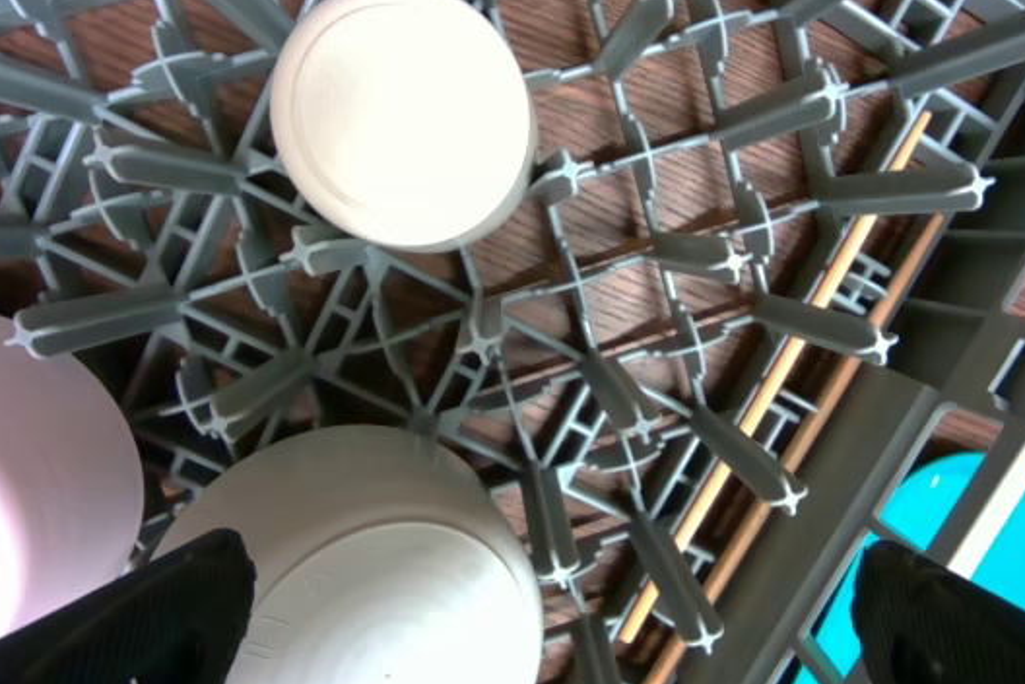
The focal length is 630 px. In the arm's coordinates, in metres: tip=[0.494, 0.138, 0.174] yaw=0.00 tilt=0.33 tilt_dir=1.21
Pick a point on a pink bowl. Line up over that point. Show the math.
Pink bowl: at (12, 498)
Where the gripper would land: (505, 365)
Error right in the image ≈ -0.139 m
Error up in the image ≈ -0.022 m
Image right, in the arm's axes = (cos(yaw), sin(yaw)) = (cos(0.00), sin(0.00)) = (1.000, 0.000)
Image up, in the arm's axes = (-sin(yaw), cos(yaw)) = (0.000, 1.000)
Move = error right × image right + error up × image up = -0.139 × (1.000, 0.000) + (-0.022) × (0.000, 1.000) = (-0.139, -0.022) m
New position = tip + move = (0.494, 0.138) + (-0.139, -0.022) = (0.355, 0.116) m
Length of the move = √((-0.139)² + (-0.022)²) = 0.141 m
Already lined up (within 0.02 m)? 0.141 ≥ 0.02, so no
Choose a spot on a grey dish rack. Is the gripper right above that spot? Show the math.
Grey dish rack: at (711, 243)
Where the gripper would land: (505, 365)
Error right in the image ≈ 0.065 m
Error up in the image ≈ 0.048 m
Image right, in the arm's axes = (cos(yaw), sin(yaw)) = (cos(0.00), sin(0.00)) = (1.000, 0.000)
Image up, in the arm's axes = (-sin(yaw), cos(yaw)) = (0.000, 1.000)
Move = error right × image right + error up × image up = 0.065 × (1.000, 0.000) + 0.048 × (0.000, 1.000) = (0.065, 0.048) m
New position = tip + move = (0.494, 0.138) + (0.065, 0.048) = (0.559, 0.186) m
Length of the move = √(0.065² + 0.048²) = 0.081 m
Lined up (within 0.02 m)? 0.081 ≥ 0.02, so no
